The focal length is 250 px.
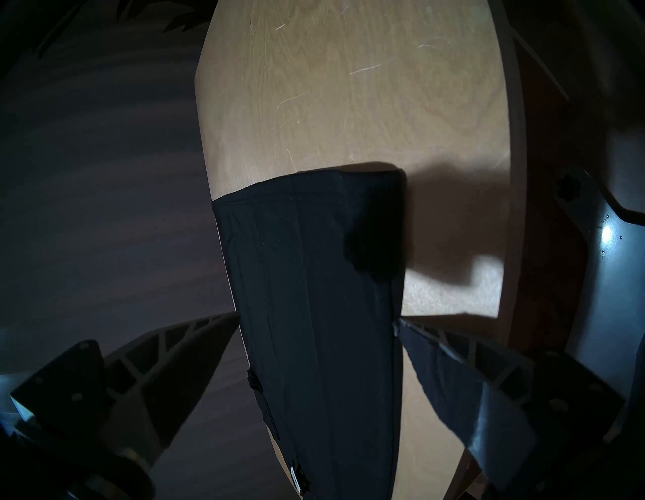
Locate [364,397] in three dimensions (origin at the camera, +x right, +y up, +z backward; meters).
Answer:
(0.032, -0.105, -0.164)

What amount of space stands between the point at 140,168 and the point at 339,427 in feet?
3.530

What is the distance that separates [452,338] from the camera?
79 mm

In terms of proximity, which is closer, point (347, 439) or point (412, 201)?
point (412, 201)

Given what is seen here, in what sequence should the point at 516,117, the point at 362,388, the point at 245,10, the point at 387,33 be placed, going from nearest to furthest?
the point at 516,117, the point at 387,33, the point at 362,388, the point at 245,10

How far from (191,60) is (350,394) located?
1237 millimetres

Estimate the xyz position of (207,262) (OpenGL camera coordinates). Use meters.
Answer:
(-0.504, -0.065, -1.084)

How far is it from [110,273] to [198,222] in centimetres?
41.4

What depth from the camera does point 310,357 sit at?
0.238 m

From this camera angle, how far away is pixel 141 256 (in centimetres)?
93.7

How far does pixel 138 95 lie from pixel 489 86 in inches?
46.40

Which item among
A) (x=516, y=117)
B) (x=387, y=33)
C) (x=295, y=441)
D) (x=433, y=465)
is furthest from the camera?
(x=295, y=441)

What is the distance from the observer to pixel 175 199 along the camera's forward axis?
960 mm

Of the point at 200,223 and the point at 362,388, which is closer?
the point at 362,388

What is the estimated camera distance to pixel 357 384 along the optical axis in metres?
0.169

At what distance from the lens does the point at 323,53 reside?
12.4 centimetres

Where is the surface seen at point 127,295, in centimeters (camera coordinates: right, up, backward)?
(-80.0, -19.8, -93.4)

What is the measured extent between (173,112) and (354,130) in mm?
1078

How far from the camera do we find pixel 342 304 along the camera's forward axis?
0.163 m

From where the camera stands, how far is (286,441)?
481mm

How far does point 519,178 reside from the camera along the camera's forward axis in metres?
0.067

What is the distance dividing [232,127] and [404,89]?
0.876 ft

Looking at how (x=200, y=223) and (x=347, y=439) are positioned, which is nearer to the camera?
(x=347, y=439)
